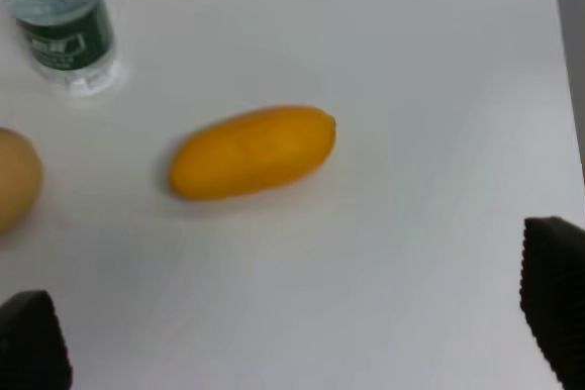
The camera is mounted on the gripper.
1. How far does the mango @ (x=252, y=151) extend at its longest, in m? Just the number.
0.111
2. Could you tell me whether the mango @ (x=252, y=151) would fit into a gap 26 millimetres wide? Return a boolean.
False
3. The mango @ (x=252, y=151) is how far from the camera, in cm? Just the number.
37.3
